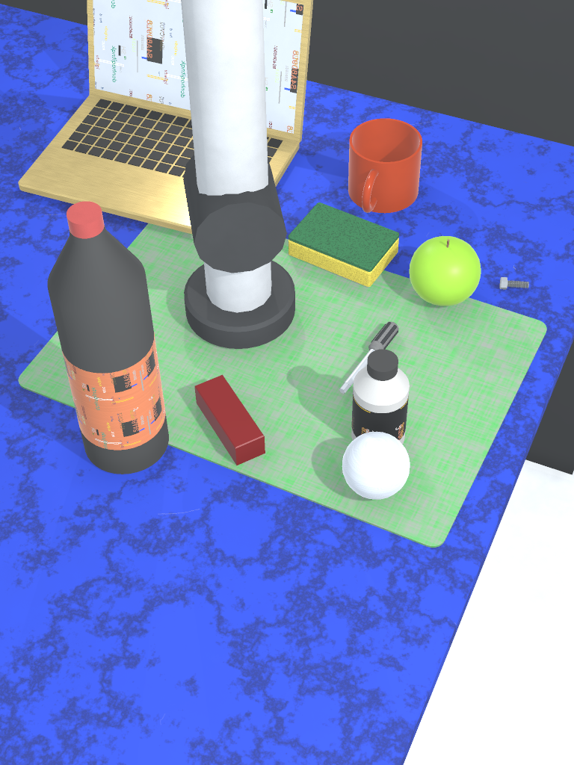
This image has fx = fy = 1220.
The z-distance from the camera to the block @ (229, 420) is 4.1 feet.
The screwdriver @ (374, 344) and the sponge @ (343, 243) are 0.5 feet apart.
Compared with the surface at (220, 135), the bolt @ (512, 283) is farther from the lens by 0.8 feet.
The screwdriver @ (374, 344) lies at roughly 4.4 feet from the camera.
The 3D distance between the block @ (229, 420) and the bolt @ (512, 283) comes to 1.3 feet.
